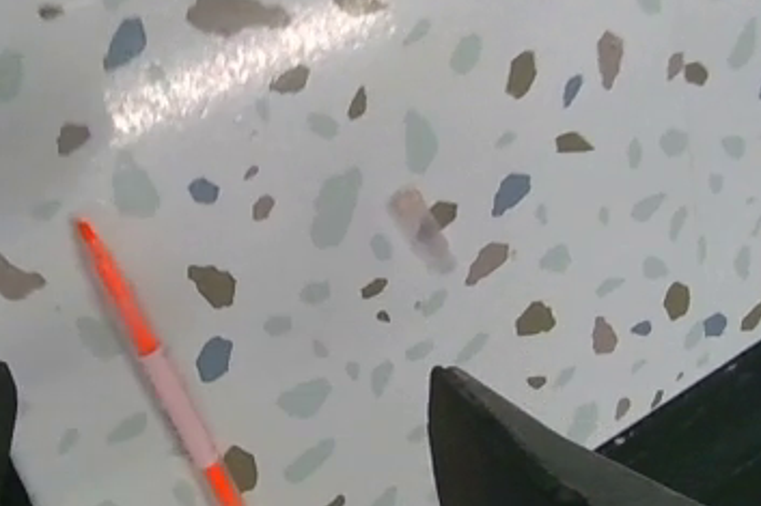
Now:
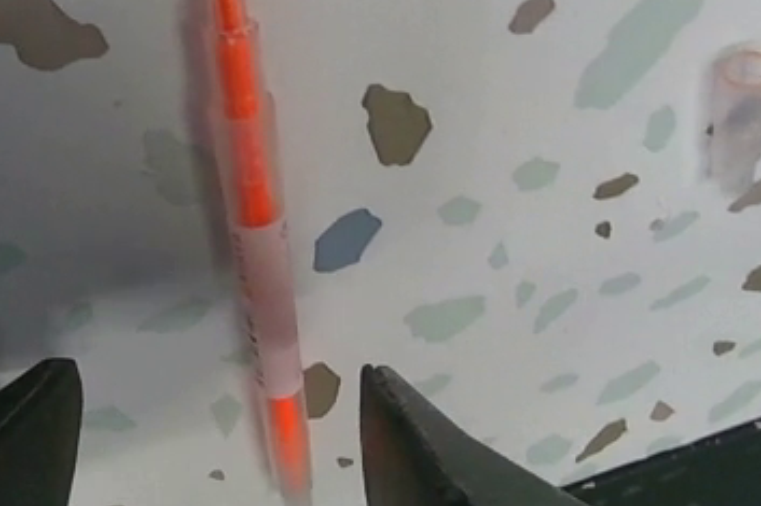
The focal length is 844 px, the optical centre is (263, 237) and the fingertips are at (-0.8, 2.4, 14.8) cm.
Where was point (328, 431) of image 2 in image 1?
[262, 500]
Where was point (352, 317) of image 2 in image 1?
[241, 409]
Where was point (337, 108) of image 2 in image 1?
[174, 283]
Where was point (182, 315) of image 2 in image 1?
[132, 425]
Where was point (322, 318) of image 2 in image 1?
[220, 414]
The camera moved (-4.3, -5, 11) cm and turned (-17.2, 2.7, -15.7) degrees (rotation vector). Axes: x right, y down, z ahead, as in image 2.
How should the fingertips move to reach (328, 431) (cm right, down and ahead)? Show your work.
In image 1: (262, 500)
Lens distortion: small
Without the rotation = (262, 500) rotated by (17.2, -2.7, 15.7) degrees = (189, 227)
Shift in y = 227 - 431 = -204 px
Pixels from centre = 227 - 237 = -10 px
Depth = (focal length * move down - pixels from centre * move ahead) / shift = (844 * (-5) - (-10) * 11) / (-204) = (-4220 - (-110)) / (-204) = -4110 / (-204) = 20.1 cm
Right of the camera = (x - centre x) * depth / focal length = (328 - 263) * 20.1 / 844 = 1.5 cm
Down from the camera = (y - centre y) * depth / focal length = (431 - 237) * 20.1 / 844 = 4.6 cm
Offset = (right, down, depth) - fingertips = (1.5, 4.6, 20.1) - (-0.8, 2.4, 14.8) = (2.3, 2.2, 5.3) cm
Between the fingers? no
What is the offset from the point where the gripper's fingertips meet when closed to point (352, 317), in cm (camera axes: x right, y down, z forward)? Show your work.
In image 1: (241, 409)
Lens distortion: small
Without the rotation = (241, 409) rotated by (17.2, -2.7, 15.7) degrees = (191, 139)
Shift in y = 139 - 317 = -178 px
Pixels from centre = 139 - 237 = -98 px
Depth = (focal length * move down - pixels from centre * move ahead) / shift = (844 * (-5) - (-98) * 11) / (-178) = (-4220 - (-1078)) / (-178) = -3142 / (-178) = 17.7 cm
Right of the camera = (x - centre x) * depth / focal length = (352 - 263) * 17.7 / 844 = 1.9 cm
Down from the camera = (y - centre y) * depth / focal length = (317 - 237) * 17.7 / 844 = 1.7 cm
Offset = (right, down, depth) - fingertips = (1.9, 1.7, 17.7) - (-0.8, 2.4, 14.8) = (2.7, -0.7, 2.9) cm
Between the fingers? no
